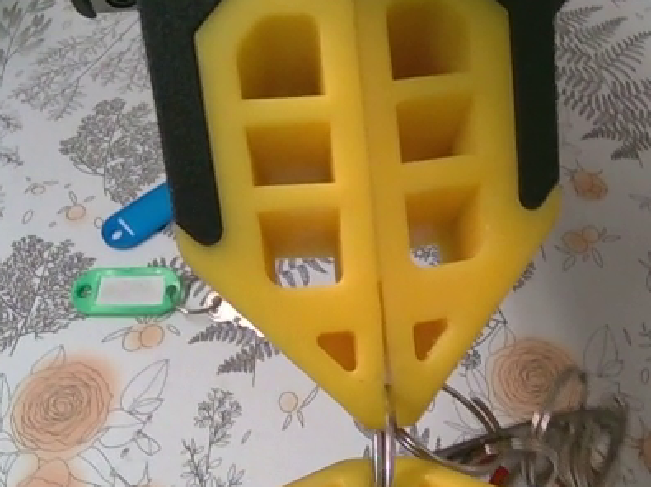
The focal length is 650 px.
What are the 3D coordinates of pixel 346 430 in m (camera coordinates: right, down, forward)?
(0.009, 0.074, 0.256)

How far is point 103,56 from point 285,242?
0.338 meters

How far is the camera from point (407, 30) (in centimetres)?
8.4

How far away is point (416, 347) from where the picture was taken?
87 mm

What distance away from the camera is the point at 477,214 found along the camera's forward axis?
0.280 ft

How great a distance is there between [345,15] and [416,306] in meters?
0.038

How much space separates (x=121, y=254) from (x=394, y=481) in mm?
250

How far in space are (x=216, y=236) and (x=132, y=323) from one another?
21.8 centimetres

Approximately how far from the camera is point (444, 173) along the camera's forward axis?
0.269ft

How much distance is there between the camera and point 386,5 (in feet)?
0.258

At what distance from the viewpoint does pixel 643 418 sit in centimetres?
25.5

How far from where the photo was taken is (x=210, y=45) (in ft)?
0.257

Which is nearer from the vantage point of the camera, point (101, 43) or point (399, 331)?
point (399, 331)

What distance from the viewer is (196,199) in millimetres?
81

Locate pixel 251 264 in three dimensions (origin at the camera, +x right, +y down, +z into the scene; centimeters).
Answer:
(-0.9, 0.3, 8.3)

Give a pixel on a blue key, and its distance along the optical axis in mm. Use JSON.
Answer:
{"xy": [137, 216], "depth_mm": 312}

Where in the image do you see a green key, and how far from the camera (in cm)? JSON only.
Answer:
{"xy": [124, 290], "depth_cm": 29.3}

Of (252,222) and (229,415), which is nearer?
(252,222)

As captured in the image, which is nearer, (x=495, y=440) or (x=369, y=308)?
(x=369, y=308)
